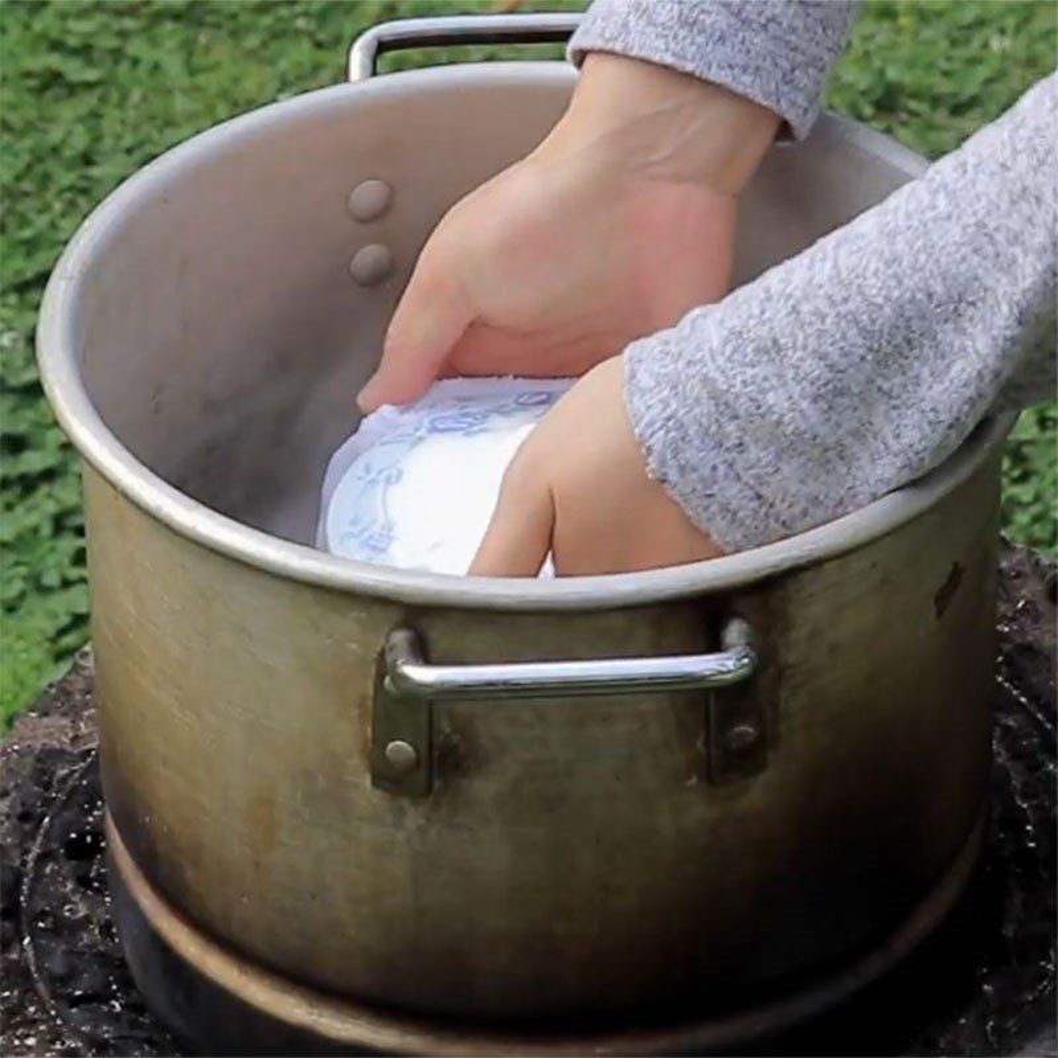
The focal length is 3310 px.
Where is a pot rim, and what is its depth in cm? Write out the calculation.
Pixel: (394, 578)
Edges: (37, 327), (910, 519)
Size in pixels = √((910 − 37)² + (519 − 327)²) = 894 px
Actual size ≈ 33.0 cm
Depth = focal length × actual size ÷ size in pixels = 3310 × 33.0 ÷ 894 = 122.2 cm
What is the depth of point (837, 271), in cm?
121.6
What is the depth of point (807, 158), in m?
1.485
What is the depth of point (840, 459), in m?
1.238
